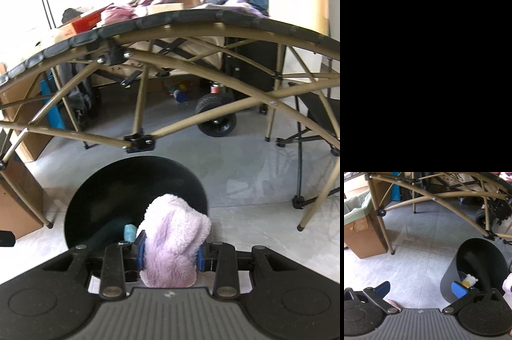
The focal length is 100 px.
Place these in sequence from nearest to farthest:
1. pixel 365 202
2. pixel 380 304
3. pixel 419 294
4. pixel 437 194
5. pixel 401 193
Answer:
pixel 380 304 → pixel 437 194 → pixel 365 202 → pixel 419 294 → pixel 401 193

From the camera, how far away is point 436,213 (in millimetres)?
791

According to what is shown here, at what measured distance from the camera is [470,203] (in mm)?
970

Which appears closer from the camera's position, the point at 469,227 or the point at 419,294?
the point at 419,294

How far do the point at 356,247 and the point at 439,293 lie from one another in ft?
1.712

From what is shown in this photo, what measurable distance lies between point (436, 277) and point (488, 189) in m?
0.723

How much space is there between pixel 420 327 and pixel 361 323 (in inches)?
1.39

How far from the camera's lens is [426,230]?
2.232 feet

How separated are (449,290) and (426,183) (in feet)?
2.310

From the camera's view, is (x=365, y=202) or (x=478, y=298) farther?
(x=365, y=202)

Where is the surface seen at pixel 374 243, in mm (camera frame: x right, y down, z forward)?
(-285, -67, 461)

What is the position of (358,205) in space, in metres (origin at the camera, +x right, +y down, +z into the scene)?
(-0.401, -0.302, 0.401)

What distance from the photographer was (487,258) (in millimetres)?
353

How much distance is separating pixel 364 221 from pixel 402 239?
332 mm

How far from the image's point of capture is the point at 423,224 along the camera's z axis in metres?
0.707

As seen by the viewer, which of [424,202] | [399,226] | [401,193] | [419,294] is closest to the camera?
[419,294]

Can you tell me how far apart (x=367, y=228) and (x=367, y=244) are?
0.391 ft

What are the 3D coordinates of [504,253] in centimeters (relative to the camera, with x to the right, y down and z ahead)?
(66.7, -2.2, 64.3)

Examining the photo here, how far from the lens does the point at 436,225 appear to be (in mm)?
713

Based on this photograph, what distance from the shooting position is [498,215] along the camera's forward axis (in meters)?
0.721

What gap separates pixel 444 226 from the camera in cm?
71.2

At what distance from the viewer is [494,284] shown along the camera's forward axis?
12.33 inches

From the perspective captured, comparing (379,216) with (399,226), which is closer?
(379,216)
